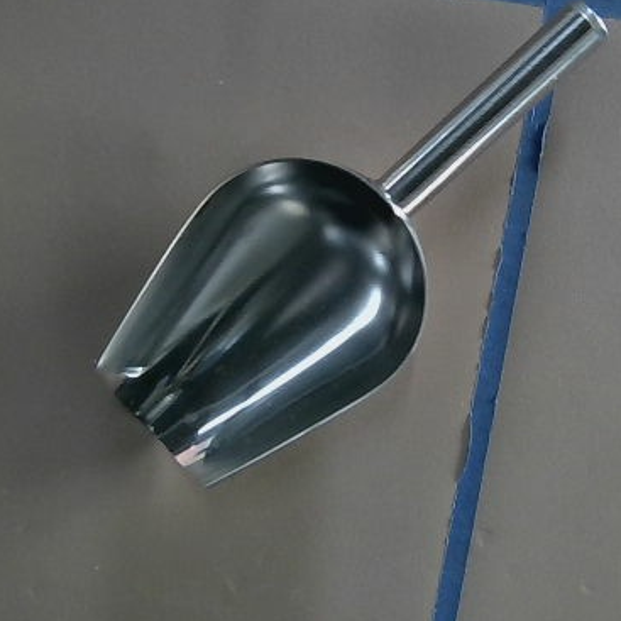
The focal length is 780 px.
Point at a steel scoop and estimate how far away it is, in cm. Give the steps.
Position in the image: (280, 307)
Edges: (151, 427), (590, 10)
Size in pixels = √((590 − 151)² + (427 − 10)²) = 605 px
True size ≈ 23.5 cm
Distance = focal length × true size / size in pixels = 780 × 23.5 / 605 = 30.3 cm
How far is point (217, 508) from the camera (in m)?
0.341
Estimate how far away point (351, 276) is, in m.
0.303
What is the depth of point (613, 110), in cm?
32.2
